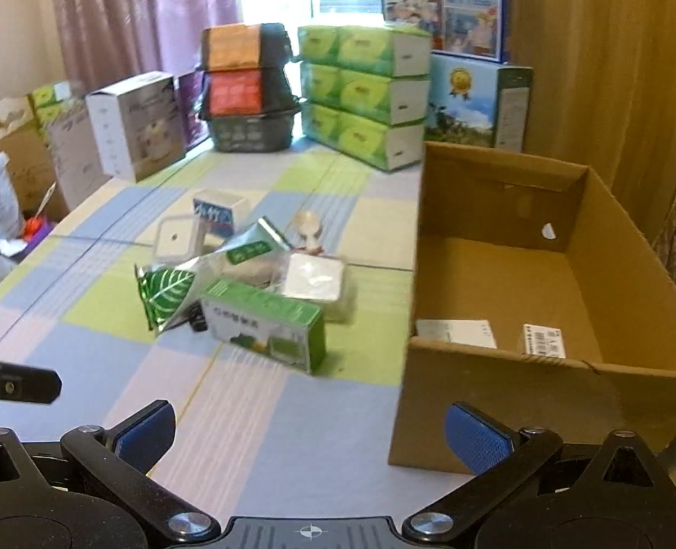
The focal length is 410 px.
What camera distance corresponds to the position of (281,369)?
36.2cm

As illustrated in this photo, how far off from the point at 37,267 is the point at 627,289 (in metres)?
0.747

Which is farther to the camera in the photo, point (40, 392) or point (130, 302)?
point (130, 302)

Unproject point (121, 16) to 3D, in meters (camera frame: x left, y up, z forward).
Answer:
(0.932, 1.184, 1.400)

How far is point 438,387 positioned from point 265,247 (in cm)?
30.6

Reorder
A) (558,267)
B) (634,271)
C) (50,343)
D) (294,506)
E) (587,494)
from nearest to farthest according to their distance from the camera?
(587,494), (294,506), (634,271), (50,343), (558,267)

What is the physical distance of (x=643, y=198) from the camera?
79.1 centimetres

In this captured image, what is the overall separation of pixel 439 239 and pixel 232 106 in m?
0.471

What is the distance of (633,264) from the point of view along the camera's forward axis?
313 mm

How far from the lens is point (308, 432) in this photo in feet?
1.010

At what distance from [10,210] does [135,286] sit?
1.009 m

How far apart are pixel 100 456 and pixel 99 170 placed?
163.9 centimetres

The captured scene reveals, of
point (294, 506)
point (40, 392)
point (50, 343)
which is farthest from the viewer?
point (50, 343)

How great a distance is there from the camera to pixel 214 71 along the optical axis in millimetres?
695

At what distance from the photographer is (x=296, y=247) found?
496mm

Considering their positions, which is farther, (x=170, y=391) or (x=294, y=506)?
(x=170, y=391)

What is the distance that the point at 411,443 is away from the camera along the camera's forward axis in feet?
0.850

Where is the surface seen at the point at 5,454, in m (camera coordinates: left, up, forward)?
(0.068, -0.036, 0.058)

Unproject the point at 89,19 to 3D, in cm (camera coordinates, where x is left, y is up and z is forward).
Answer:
(116.0, 127.4, 144.6)

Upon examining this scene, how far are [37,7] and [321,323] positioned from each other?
239.1cm

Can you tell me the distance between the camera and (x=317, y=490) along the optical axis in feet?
0.876

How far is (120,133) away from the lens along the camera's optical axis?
653 mm

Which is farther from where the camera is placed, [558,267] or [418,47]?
[418,47]
